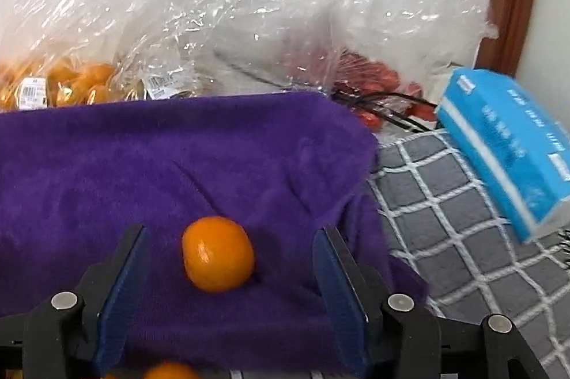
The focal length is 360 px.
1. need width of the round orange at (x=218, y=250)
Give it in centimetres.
Approx. 3.8 cm
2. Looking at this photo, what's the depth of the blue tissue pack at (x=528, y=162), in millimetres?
Approx. 187 mm
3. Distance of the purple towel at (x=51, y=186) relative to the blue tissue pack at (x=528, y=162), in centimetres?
Approx. 37.1 cm
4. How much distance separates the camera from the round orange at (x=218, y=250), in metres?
Approx. 0.182 m
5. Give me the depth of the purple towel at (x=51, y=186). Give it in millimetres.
Approx. 269 mm
